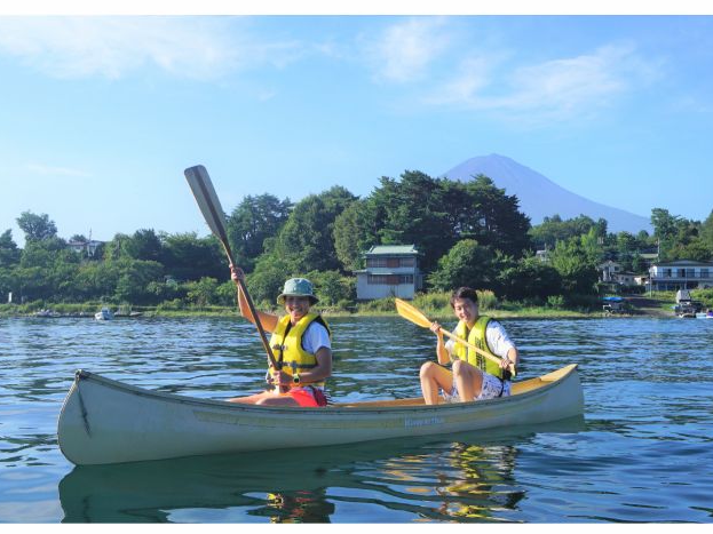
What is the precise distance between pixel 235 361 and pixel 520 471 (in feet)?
30.5

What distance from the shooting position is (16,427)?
700 centimetres

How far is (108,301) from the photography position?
52.2m

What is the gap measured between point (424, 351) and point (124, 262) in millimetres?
42990

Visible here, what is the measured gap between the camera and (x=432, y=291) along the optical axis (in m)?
44.8

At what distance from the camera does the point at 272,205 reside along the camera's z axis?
75090 mm

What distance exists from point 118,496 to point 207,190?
3.26 metres

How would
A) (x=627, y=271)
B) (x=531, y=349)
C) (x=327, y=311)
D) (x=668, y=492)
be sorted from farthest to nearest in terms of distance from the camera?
(x=627, y=271) → (x=327, y=311) → (x=531, y=349) → (x=668, y=492)

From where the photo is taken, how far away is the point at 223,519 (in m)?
4.18

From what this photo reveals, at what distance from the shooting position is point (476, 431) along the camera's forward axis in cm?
683

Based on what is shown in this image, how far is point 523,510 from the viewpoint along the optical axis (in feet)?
13.9

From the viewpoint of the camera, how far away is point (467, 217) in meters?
51.7

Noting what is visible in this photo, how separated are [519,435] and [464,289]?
1.55 m

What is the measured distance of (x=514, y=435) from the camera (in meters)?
6.82

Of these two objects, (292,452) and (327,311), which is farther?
(327,311)

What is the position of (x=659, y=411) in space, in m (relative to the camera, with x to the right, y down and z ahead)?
(3.47, 1.65, 8.05)

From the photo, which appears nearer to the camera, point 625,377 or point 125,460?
point 125,460

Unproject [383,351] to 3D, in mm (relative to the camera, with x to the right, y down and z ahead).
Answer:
(634, 1954, 16263)

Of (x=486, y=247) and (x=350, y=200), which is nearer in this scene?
(x=486, y=247)

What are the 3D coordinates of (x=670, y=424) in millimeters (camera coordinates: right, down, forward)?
(3183, 1603, 7147)

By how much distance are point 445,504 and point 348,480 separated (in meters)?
0.91

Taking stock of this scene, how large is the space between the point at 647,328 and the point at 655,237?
52.1 meters

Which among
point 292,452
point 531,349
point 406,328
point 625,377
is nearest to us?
point 292,452
